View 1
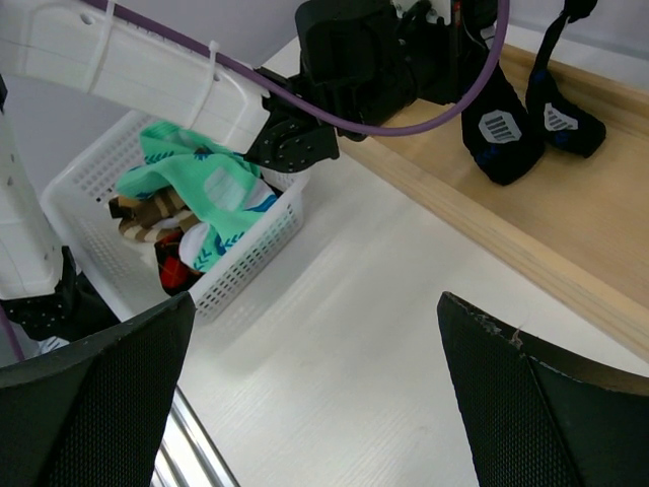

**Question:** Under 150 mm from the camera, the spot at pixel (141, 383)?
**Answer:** yep

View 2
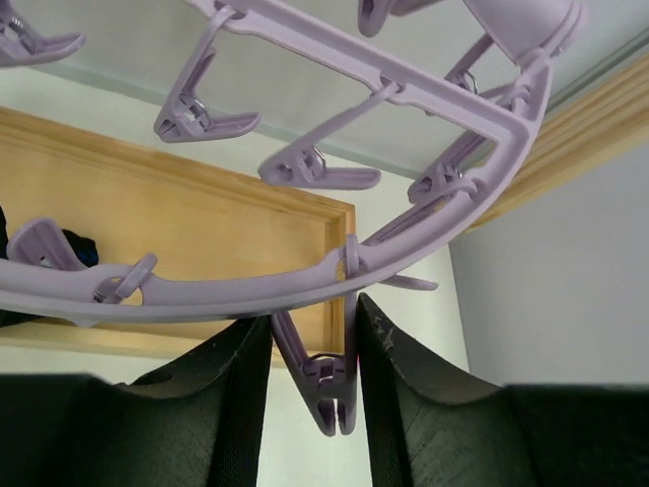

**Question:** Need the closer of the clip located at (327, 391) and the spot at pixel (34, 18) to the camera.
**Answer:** clip located at (327, 391)

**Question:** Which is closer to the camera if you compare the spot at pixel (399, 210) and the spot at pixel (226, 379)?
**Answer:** spot at pixel (226, 379)

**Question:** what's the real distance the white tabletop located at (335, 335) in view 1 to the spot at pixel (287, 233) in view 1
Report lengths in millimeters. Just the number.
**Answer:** 140

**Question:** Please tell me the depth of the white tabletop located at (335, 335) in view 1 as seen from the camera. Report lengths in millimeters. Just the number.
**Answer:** 440

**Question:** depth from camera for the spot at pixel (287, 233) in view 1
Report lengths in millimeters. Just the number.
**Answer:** 498

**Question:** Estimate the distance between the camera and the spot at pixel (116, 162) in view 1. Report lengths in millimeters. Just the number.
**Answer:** 600

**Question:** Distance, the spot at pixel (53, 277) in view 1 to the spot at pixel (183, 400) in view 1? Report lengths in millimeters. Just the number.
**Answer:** 192

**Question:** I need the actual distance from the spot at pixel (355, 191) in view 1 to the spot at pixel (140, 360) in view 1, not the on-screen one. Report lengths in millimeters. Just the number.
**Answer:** 451

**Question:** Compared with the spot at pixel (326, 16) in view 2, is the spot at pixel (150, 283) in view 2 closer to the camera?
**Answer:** yep

